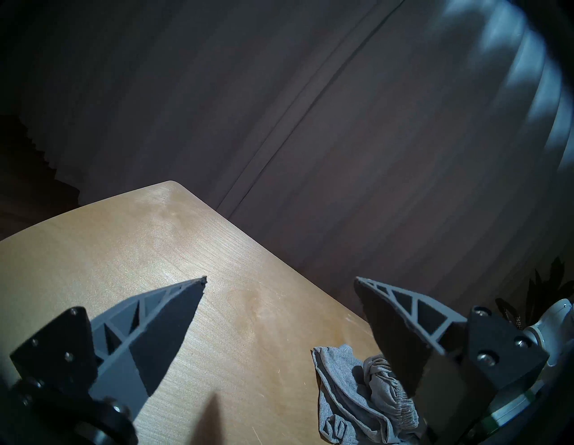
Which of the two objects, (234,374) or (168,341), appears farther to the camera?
(234,374)

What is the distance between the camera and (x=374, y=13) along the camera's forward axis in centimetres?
73.5

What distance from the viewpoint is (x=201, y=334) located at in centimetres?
22.3

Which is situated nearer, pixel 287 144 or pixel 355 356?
pixel 355 356

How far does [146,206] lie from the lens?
32.2 centimetres

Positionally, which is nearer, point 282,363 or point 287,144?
point 282,363

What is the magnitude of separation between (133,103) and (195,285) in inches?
46.18

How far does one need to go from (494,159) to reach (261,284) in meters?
1.224

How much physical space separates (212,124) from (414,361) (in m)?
1.029

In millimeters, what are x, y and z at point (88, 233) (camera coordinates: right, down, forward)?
(-220, 14, 215)

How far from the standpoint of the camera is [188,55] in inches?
32.36

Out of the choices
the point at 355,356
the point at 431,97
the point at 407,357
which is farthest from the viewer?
the point at 431,97

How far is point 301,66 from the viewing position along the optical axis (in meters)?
0.825

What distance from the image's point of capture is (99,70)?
2.726 feet

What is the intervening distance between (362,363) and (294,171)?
30.31 inches

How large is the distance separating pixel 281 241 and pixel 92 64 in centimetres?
132.2

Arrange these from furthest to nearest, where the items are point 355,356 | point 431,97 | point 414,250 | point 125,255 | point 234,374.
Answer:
point 414,250 > point 431,97 > point 355,356 > point 125,255 > point 234,374

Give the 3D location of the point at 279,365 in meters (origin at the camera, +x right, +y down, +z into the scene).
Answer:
(-0.006, 0.179, 0.257)

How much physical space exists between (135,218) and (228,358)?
223mm

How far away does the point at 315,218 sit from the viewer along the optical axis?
3.322 feet

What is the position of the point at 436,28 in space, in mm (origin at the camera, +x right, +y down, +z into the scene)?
(674, -853, 727)

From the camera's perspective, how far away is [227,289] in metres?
0.306

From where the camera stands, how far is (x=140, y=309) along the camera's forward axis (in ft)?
0.227
